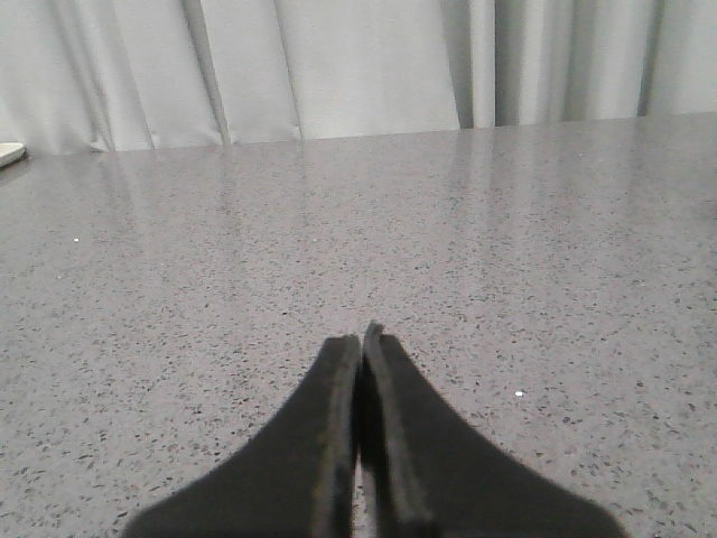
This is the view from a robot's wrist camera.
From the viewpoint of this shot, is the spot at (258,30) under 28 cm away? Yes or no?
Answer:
No
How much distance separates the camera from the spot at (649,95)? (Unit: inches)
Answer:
27.6 in.
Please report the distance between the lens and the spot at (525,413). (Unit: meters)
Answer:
0.219 m, roughly.
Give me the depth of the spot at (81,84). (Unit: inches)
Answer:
Approximately 25.5 in.
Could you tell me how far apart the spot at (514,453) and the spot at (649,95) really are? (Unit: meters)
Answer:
Straight line: 0.644 m.
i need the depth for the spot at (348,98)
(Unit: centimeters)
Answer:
Depth: 65.9 cm.
